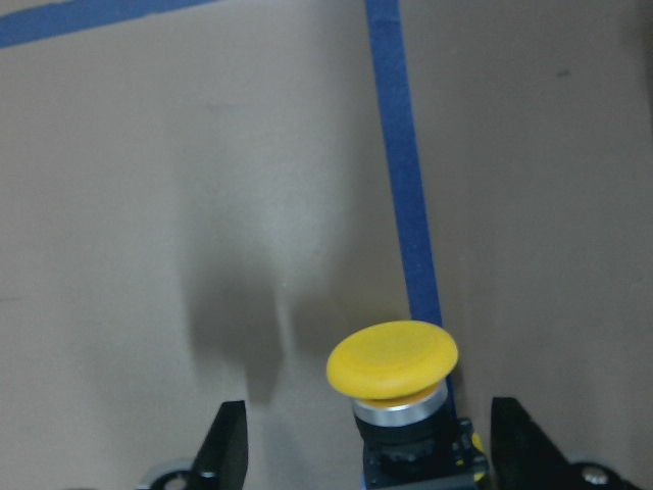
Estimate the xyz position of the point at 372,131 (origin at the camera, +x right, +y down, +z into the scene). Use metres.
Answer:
(0.014, -0.037, 0.151)

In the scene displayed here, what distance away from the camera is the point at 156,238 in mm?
161

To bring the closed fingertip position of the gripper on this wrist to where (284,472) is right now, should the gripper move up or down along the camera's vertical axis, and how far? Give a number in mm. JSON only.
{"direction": "down", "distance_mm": 25}

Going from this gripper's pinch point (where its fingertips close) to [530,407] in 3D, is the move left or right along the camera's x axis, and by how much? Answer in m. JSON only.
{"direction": "right", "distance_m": 0.057}

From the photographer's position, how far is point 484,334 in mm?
160

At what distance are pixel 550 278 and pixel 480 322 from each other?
0.088ft

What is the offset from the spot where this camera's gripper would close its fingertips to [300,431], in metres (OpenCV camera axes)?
(-0.023, 0.009, 0.009)

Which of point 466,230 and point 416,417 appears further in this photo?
point 466,230

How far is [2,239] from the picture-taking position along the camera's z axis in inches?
6.46

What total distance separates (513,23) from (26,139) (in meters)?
0.16

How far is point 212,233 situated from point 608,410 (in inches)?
5.83

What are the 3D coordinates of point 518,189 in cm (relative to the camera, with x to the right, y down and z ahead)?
(6.1, -1.8, 15.1)

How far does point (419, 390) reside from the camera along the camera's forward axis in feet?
0.43

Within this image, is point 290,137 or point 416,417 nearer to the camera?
point 416,417

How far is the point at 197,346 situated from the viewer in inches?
6.55

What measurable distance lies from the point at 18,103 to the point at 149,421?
118mm

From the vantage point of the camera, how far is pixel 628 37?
0.14 meters

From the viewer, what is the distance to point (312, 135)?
15.2 cm

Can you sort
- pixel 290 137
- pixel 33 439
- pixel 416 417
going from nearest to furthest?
1. pixel 416 417
2. pixel 290 137
3. pixel 33 439

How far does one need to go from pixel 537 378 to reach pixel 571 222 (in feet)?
0.18

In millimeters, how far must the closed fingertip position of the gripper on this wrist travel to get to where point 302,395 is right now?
23

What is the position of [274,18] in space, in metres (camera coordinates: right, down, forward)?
(-0.017, -0.071, 0.147)

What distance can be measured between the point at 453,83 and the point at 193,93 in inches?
3.25

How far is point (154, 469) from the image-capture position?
17.5 centimetres

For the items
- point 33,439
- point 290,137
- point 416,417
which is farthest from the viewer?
point 33,439

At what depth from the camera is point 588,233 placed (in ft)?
0.50

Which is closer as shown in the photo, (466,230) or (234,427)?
(234,427)
